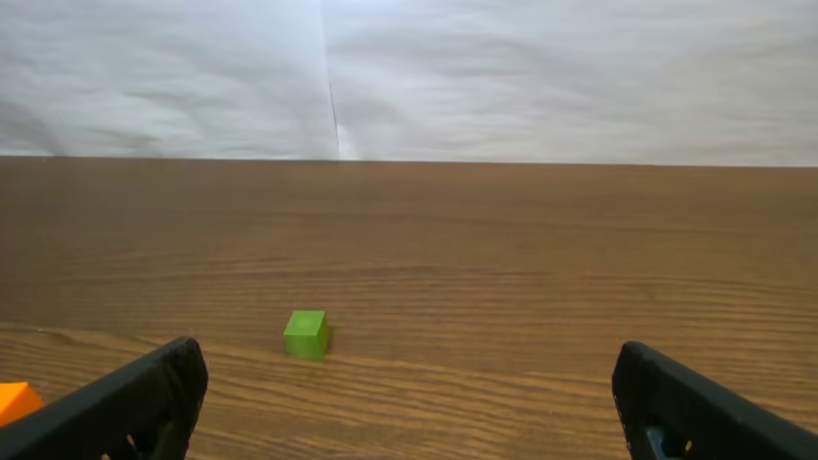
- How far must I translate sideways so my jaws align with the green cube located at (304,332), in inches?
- 3.2 inches to the left
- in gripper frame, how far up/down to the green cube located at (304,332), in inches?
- 5.7 inches down
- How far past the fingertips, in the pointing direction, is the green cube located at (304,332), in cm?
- 17.2 centimetres
